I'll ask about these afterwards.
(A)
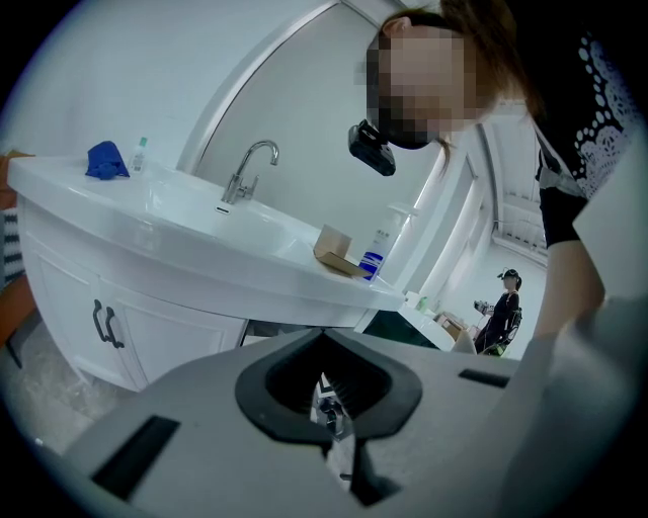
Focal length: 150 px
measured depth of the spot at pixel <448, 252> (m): 1.836
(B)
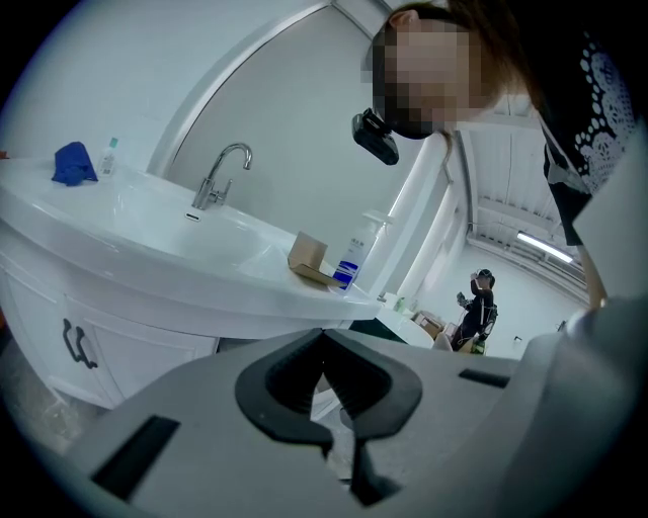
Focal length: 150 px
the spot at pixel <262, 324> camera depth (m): 0.272
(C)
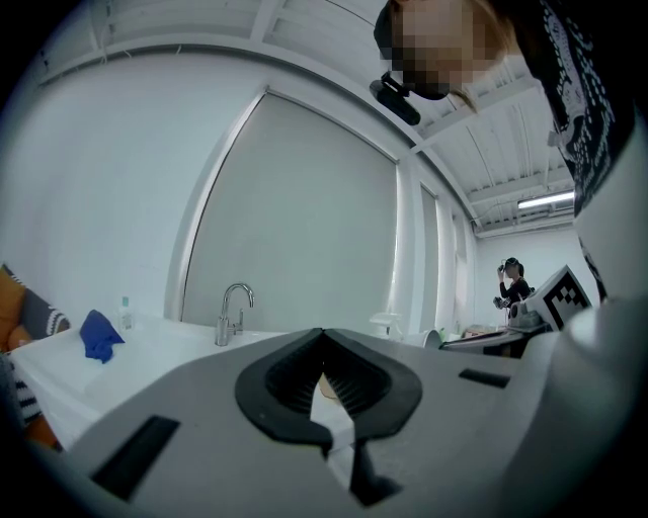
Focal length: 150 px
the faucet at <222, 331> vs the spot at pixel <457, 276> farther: spot at pixel <457, 276>
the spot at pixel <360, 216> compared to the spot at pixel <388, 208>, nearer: spot at pixel <360, 216>
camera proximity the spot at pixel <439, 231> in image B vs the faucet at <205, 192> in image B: faucet at <205, 192> in image B
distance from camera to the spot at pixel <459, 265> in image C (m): 2.338
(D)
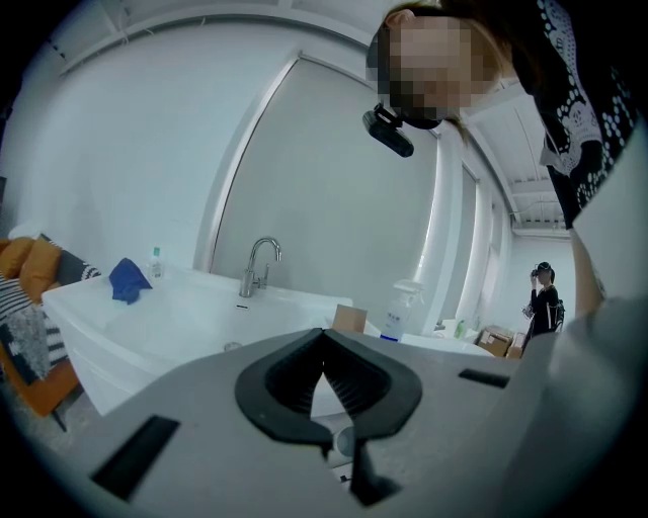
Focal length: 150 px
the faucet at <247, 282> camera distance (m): 0.575
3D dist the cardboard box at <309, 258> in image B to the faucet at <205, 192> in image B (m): 0.434
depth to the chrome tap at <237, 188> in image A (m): 0.495
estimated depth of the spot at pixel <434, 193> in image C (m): 2.089
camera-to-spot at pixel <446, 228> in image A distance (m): 1.687
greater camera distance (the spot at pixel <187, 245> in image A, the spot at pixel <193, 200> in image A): spot at pixel <193, 200> in image A
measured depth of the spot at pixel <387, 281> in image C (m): 1.332
